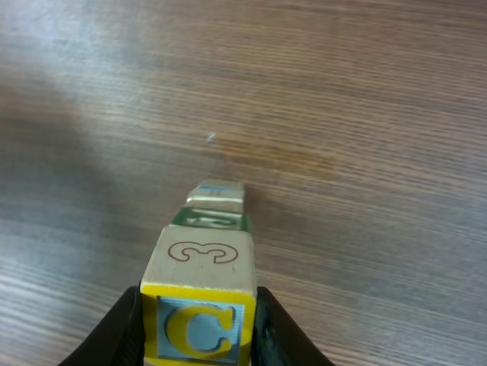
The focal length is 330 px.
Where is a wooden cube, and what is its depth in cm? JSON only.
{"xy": [199, 284], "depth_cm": 8.6}
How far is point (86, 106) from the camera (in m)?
0.243
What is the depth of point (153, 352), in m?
0.090
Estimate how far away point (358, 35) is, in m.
0.210
